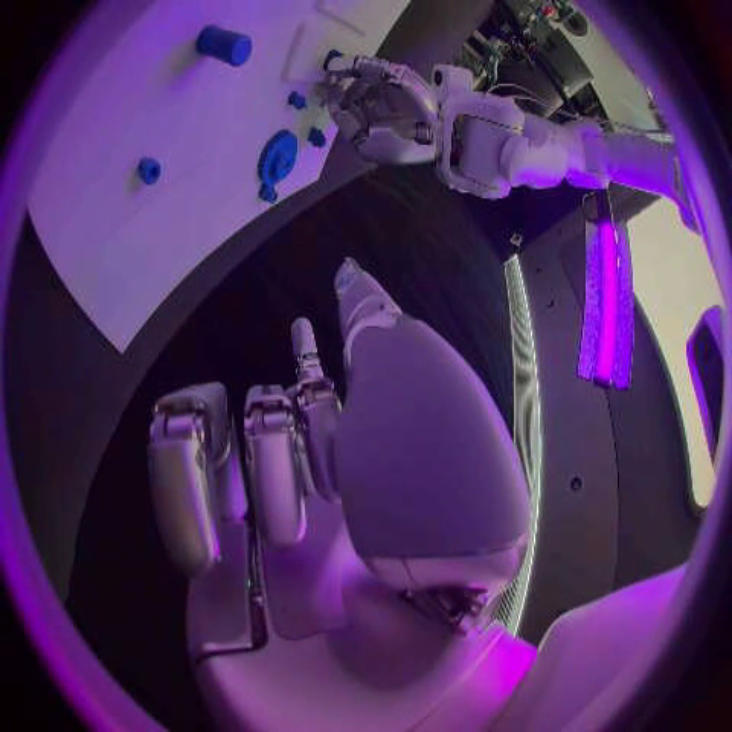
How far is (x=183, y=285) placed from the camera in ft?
0.66

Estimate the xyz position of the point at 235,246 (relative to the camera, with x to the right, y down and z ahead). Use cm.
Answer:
(-19.6, -15.1, 26.9)

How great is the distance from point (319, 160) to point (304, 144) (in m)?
0.08

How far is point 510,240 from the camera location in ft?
6.45

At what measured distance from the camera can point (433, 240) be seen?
1.29 m

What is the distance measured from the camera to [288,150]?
187 mm

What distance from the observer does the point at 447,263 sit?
1.31 meters

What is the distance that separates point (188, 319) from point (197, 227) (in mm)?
133

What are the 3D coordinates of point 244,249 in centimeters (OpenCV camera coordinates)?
(-19.7, -16.0, 29.8)

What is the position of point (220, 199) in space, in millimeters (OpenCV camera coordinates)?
(-150, -144, 163)

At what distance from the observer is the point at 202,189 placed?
0.431 ft

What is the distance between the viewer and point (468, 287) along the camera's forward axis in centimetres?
138.9

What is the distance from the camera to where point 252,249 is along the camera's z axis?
0.32 m

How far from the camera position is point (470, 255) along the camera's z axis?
5.191 ft
